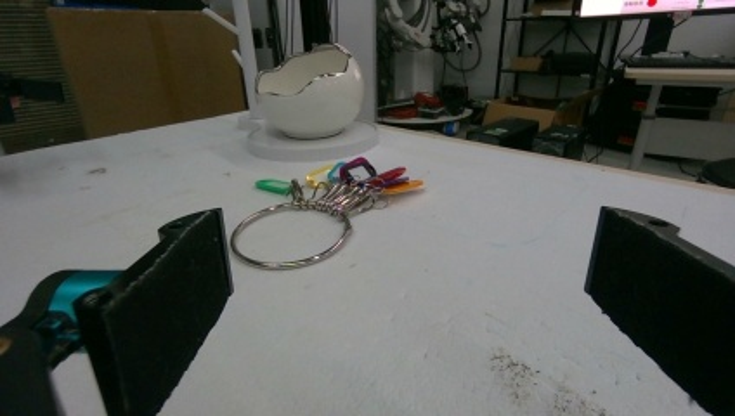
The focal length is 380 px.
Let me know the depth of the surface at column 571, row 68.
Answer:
I'd estimate 251.8 centimetres.
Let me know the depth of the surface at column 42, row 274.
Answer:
I'd estimate 23.6 centimetres.
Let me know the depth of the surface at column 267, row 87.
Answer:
I'd estimate 48.0 centimetres.
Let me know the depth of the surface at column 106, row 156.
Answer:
I'd estimate 47.0 centimetres.
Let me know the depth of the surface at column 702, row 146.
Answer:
I'd estimate 144.4 centimetres.
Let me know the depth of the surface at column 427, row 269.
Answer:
I'd estimate 22.8 centimetres.
